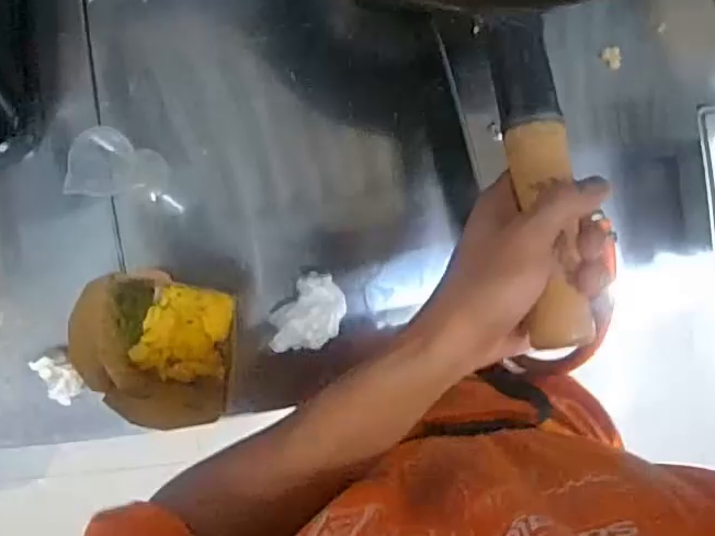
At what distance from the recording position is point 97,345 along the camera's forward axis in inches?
20.47

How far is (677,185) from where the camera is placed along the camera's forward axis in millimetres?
638

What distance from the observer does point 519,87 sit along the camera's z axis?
371mm

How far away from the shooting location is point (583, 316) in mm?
346

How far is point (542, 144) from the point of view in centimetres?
36.0

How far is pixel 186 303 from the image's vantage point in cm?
59.0

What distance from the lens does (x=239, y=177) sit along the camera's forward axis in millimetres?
909

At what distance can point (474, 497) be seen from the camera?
37.1 centimetres
